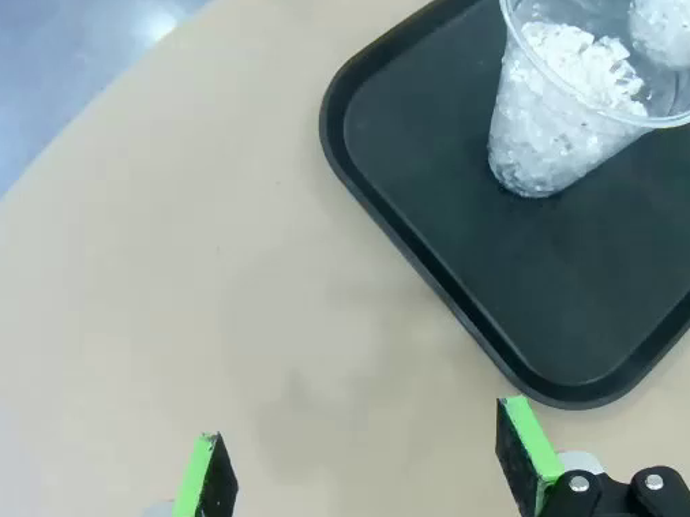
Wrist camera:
How far is point (56, 113) to point (308, 483)?
1. 774 millimetres
2. 1673 millimetres
3. 3616 millimetres
Answer: 2. 1673 millimetres
is point (56, 113) nearer to camera compared to point (651, 373)
1. Yes
2. No
Answer: 2. No
Taking depth into account, what's the distance between point (550, 206) and point (293, 62)?
1. 74 millimetres
2. 45 millimetres
3. 121 millimetres
4. 199 millimetres
Answer: 4. 199 millimetres
How far is point (175, 232) away from point (149, 186)?
1. 41 millimetres
2. 27 millimetres
3. 64 millimetres
Answer: 1. 41 millimetres
Camera-to-point (175, 232) range?
1. 124 millimetres
2. 201 millimetres
3. 327 millimetres
Answer: 3. 327 millimetres
